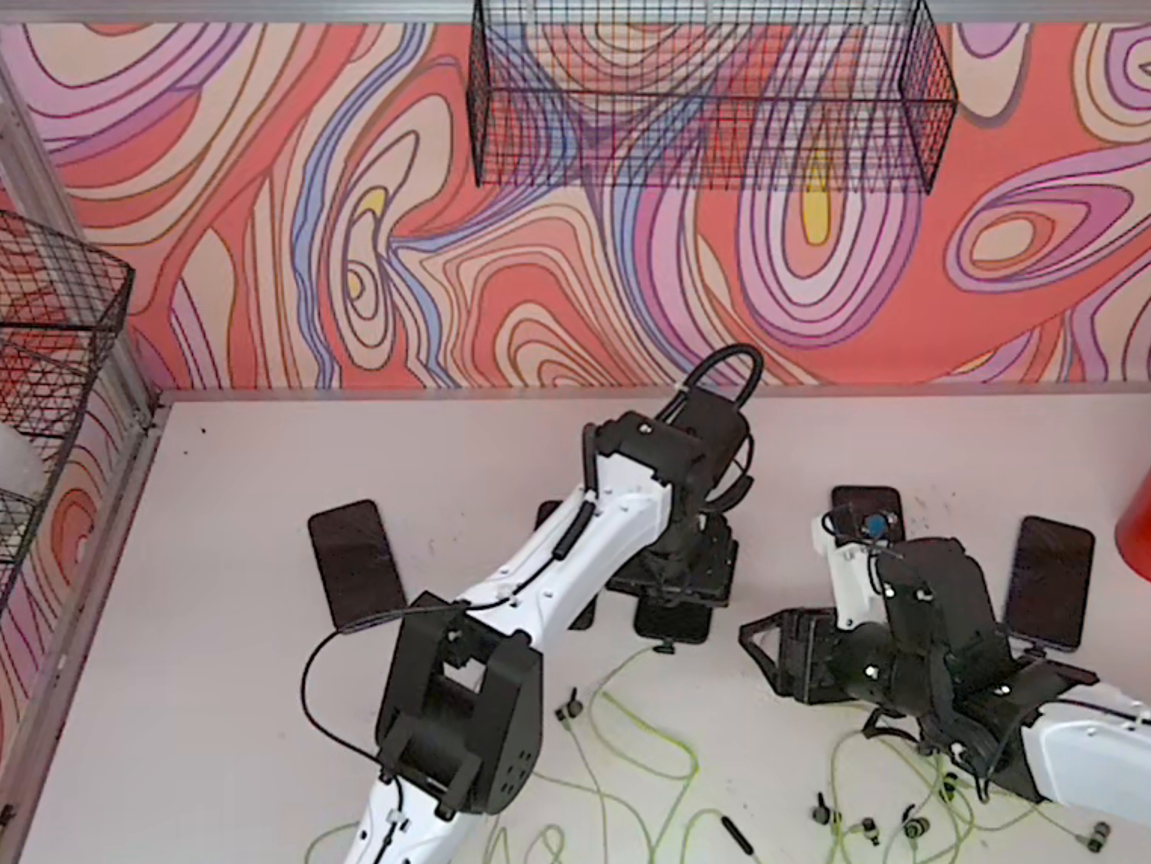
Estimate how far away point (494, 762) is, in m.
0.672
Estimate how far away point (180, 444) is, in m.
1.189
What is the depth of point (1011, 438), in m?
1.243
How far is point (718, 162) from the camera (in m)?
1.063
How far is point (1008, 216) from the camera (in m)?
1.098
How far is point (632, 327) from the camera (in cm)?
120.8
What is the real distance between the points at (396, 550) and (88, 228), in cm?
44.4
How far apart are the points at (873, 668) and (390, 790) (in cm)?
33.6
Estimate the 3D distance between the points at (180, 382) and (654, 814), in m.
0.738
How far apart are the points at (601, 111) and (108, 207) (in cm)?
48.2
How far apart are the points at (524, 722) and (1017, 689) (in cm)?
30.2
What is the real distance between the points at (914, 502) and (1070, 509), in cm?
15.5
